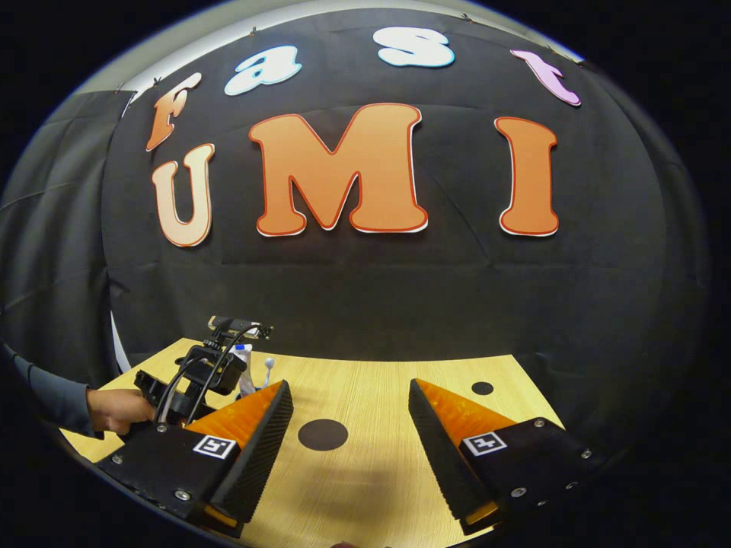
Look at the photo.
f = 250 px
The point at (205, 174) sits 0.508 m from the camera.
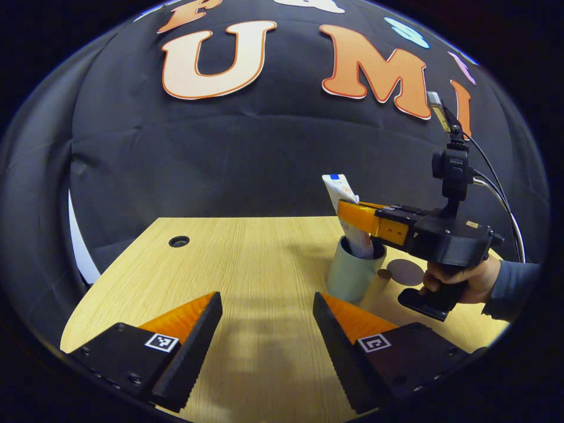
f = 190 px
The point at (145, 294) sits 0.254 m from the camera.
